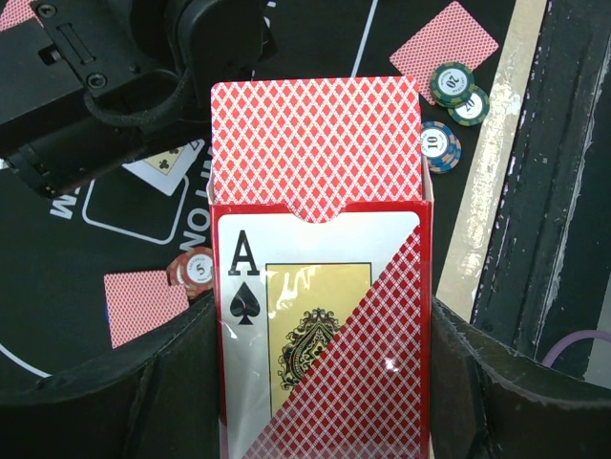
The Euclidean distance from the deck seen at [318, 316] to the surface at [265, 420] measures 3.5 cm.
The camera sees the surface at [601, 203] at a depth of 34.8 cm.
Seen from the camera, the deck seen at [318, 316] lies at a depth of 11.8 cm.
A string stretched from the surface at [601, 203] to the surface at [507, 67] would measure 15.4 cm.
Between the surface at [360, 394] and the surface at [447, 338], the distance is 3.4 cm.
The estimated depth of the surface at [360, 394] from the camera is 11.7 cm.
In camera coordinates, the surface at [295, 213] has a depth of 12.0 cm.
